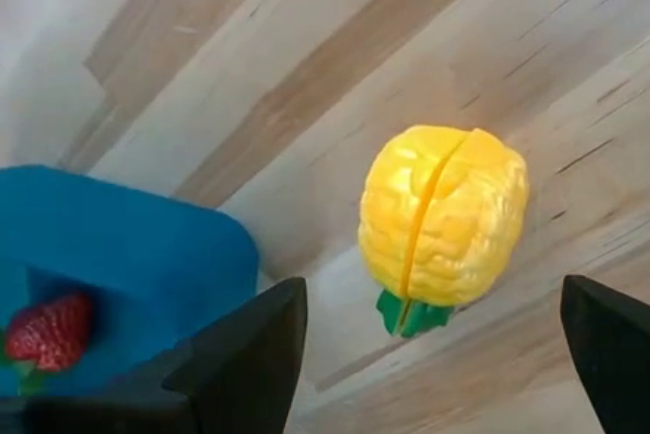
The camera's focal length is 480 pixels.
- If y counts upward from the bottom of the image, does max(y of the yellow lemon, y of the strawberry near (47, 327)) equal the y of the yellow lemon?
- Yes
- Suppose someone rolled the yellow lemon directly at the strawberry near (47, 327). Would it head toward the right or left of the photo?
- Left
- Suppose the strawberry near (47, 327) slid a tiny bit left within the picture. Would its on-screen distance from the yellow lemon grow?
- Yes
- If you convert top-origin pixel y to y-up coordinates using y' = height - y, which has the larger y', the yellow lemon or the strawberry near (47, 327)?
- The yellow lemon
